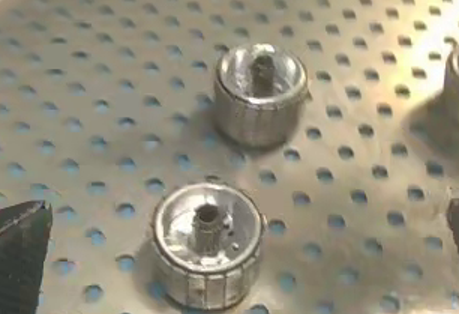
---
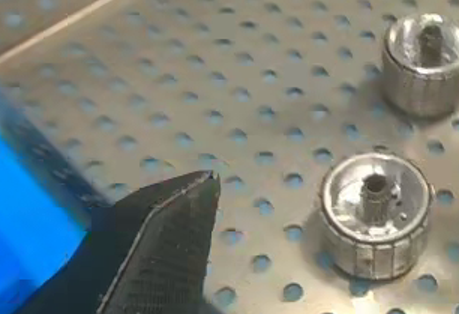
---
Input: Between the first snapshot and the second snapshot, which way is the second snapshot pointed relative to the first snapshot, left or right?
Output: left
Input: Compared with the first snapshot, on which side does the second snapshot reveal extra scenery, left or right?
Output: left
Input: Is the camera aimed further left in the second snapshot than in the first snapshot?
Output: yes
